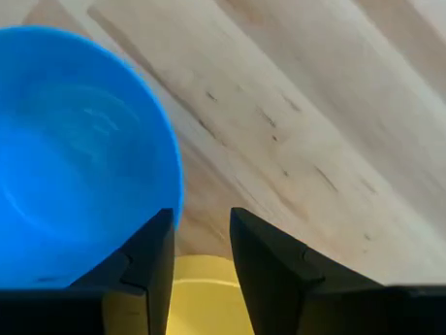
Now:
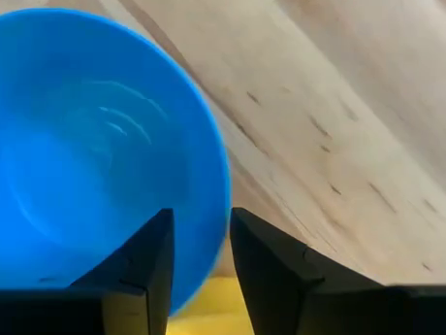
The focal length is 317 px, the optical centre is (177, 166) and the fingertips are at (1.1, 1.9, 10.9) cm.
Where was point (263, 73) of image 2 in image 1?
[218, 74]
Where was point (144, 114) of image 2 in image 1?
[117, 113]
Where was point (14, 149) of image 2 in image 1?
[3, 149]
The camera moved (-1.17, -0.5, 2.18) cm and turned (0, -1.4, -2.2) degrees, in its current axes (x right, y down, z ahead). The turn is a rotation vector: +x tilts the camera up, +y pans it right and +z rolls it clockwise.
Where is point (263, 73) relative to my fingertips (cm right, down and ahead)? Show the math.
Match in image 1: (218, 74)
Lens distortion: small
With the camera's turn undone = (218, 74) rotated by (0, 1.4, 2.2) degrees = (229, 75)
Disparity in x = 229 - 263 = -34 px
Pixels from centre = 229 - 177 = 52 px
Depth = (focal length * move right - pixels from centre * move ahead) / disparity = (317 * (-1.17) - 52 * 2.18) / (-34) = (-370.89 - 113.36) / (-34) = -484.25 / (-34) = 14.2 cm
Right of the camera = (x - centre x) * depth / focal length = (263 - 177) * 14.2 / 317 = 3.9 cm
Down from the camera = (y - centre y) * depth / focal length = (73 - 166) * 14.2 / 317 = -4.2 cm
Offset = (right, down, depth) - fingertips = (3.9, -4.2, 14.2) - (1.1, 1.9, 10.9) = (2.8, -6.1, 3.3) cm
Would closing now pinch that exact spot? no
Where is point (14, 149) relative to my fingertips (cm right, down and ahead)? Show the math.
Match in image 1: (3, 149)
Lens distortion: small
With the camera's turn undone = (3, 149) rotated by (0, 1.4, 2.2) degrees = (14, 143)
Disparity in y = 143 - 149 = -6 px, too small to triangulate
Estimated depth ≈ 14.4 cm
Right of the camera = (x - centre x) * depth / focal length = (14 - 177) * 14.4 / 317 = -7.4 cm
Down from the camera = (y - centre y) * depth / focal length = (149 - 166) * 14.4 / 317 = -0.8 cm
Offset = (right, down, depth) - fingertips = (-7.4, -0.8, 14.4) - (1.1, 1.9, 10.9) = (-8.5, -2.7, 3.5) cm
Would closing now pinch that exact spot? no
